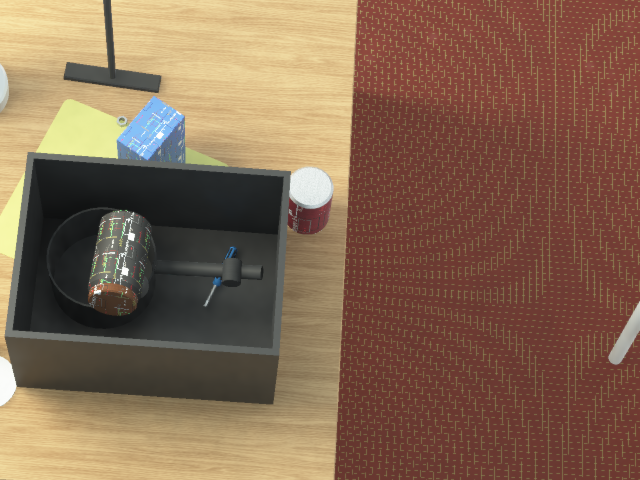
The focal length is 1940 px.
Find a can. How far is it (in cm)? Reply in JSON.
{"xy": [309, 200], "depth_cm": 305.1}
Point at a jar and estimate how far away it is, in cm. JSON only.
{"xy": [119, 263], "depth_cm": 287.1}
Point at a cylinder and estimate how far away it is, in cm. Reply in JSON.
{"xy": [231, 272], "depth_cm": 296.7}
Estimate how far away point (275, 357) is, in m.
2.832
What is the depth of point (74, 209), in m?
3.091
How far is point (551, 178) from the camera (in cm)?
412.9
